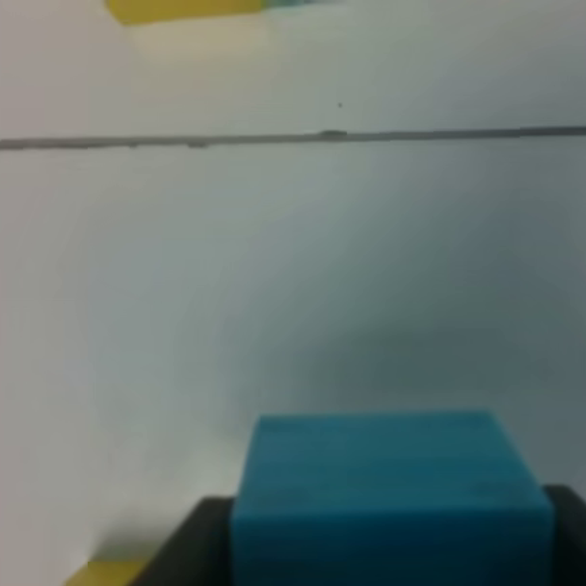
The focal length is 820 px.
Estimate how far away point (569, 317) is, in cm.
22.3
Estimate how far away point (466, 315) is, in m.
0.23
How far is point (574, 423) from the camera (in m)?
0.22
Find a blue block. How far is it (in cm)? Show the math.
Location: (396, 529)
Edge pixels: (231, 530), (552, 530)
Size in the image = 552 − 231 = 321 px
True size ≈ 4.1 cm
Distance = focal length × true size / size in the image = 820 × 4.1 / 321 = 10.5 cm
